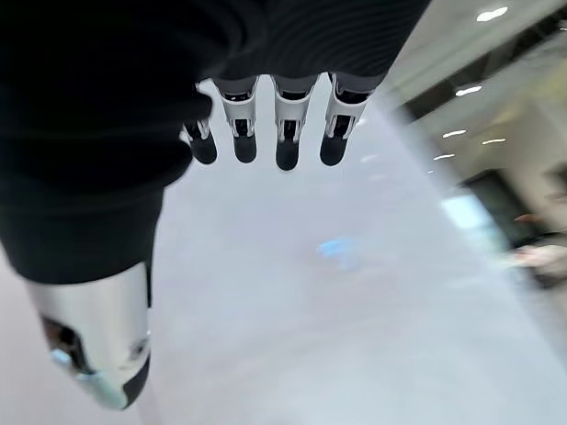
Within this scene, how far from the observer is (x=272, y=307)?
1.573ft

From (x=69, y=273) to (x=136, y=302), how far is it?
0.022m

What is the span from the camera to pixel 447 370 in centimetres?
37.2

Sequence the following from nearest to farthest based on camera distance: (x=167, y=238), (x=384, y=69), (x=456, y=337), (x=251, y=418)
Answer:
(x=384, y=69)
(x=456, y=337)
(x=251, y=418)
(x=167, y=238)

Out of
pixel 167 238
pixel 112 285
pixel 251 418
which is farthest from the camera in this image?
pixel 167 238

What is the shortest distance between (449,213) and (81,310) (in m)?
0.441

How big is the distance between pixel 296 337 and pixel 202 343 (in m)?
0.187

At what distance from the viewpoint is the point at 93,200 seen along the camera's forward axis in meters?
0.051

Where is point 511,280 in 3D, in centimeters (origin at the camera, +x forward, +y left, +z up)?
(36.8, -27.8, -8.4)

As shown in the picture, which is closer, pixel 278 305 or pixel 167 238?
pixel 278 305

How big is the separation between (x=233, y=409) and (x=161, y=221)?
1.277 ft

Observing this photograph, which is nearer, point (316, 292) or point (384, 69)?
point (384, 69)

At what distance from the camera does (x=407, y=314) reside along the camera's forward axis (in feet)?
1.321

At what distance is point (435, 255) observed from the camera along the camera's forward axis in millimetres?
406

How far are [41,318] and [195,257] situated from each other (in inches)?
19.94

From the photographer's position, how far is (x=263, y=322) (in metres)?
0.480

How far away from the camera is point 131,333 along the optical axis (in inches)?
3.22

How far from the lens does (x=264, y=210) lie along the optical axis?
1.703 ft

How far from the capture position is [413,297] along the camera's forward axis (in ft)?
1.327

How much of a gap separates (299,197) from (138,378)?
0.419 meters

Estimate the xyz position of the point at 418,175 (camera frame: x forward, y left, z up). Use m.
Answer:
(0.436, -0.195, 0.053)

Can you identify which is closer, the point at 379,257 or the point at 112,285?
the point at 112,285

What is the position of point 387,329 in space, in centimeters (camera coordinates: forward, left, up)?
(40.8, -14.5, -16.5)
